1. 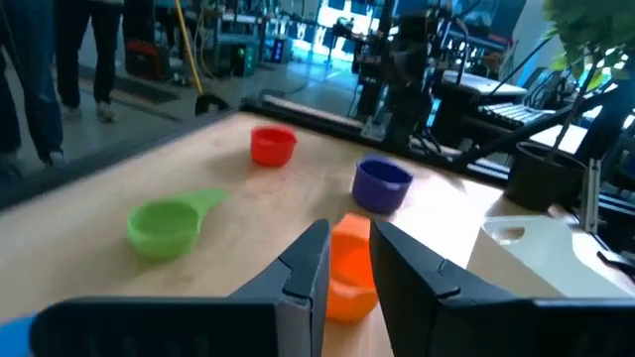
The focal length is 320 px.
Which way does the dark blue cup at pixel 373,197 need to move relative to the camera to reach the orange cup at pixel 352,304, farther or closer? Closer.
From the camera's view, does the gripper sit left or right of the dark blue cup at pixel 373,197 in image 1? Left.
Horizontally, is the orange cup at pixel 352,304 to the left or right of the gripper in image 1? Right.
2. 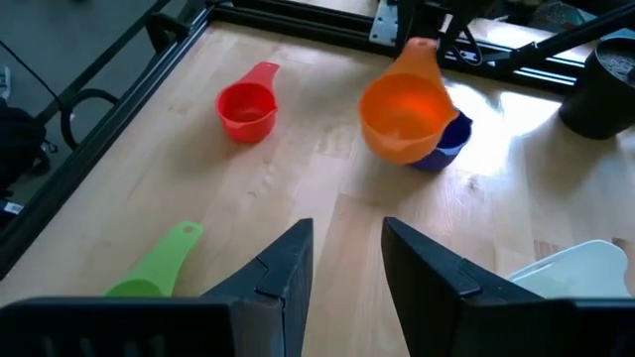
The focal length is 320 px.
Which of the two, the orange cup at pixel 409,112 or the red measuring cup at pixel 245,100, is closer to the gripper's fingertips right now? The orange cup.
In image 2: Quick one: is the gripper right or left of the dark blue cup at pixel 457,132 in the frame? Left.
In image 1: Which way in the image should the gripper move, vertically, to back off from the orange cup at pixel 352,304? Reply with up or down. Up.
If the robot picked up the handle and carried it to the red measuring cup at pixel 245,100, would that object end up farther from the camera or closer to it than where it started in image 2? Farther.
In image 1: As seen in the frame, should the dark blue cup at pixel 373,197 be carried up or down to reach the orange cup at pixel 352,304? Down.
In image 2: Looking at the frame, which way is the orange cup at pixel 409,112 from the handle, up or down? Up.
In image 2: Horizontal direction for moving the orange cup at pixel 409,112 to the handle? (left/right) Left.
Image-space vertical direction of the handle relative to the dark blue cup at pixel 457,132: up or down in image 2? Down.
